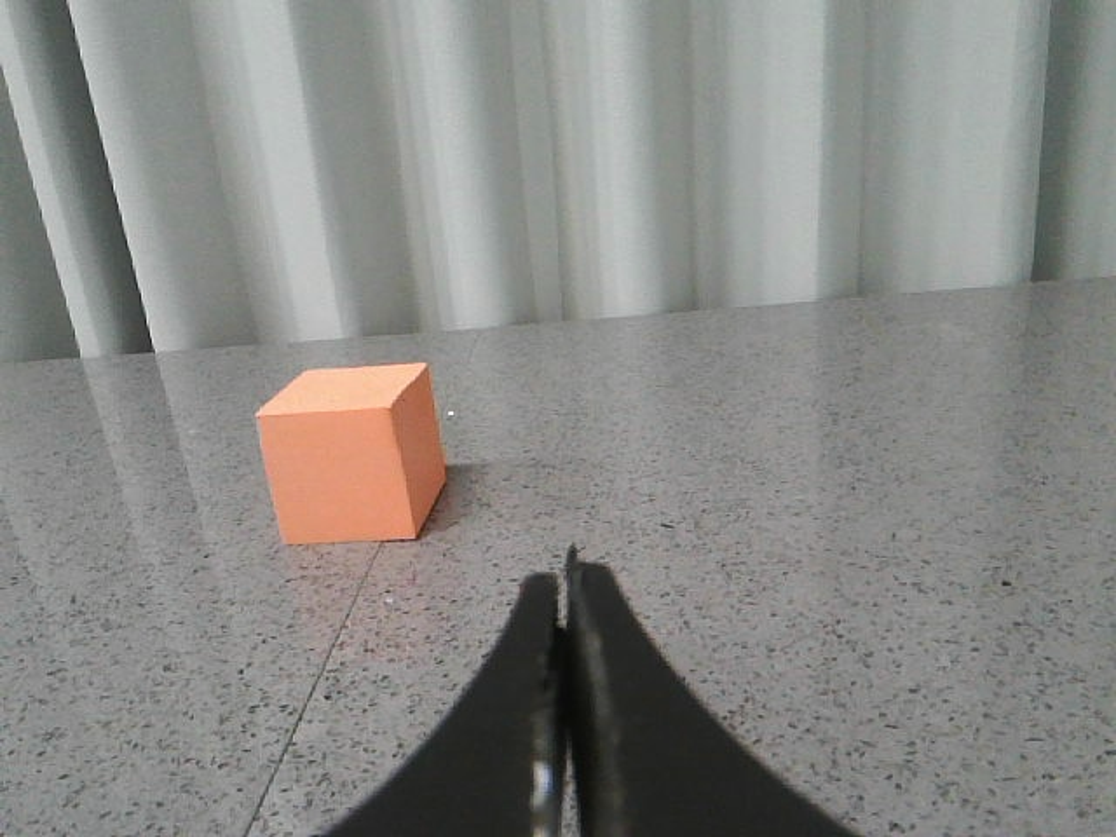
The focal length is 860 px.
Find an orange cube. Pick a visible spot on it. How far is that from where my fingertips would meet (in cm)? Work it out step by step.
Where the fingertips would meet: pixel (574, 633), depth ≈ 11.7 cm
Orange cube: pixel (354, 461), depth ≈ 36.3 cm
Ahead = object depth - fingertip depth = 36.3 - 11.7 = 24.6 cm
Right of the fingertips ≈ -8.6 cm
Down from the fingertips ≈ -0.5 cm
Distance = √(ahead² + right² + down²) = √(24.6² + (-8.6)² + (-0.5)²) = 26.1 cm
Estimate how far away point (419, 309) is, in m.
0.737
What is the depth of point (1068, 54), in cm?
64.5
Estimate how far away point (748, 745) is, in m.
0.242
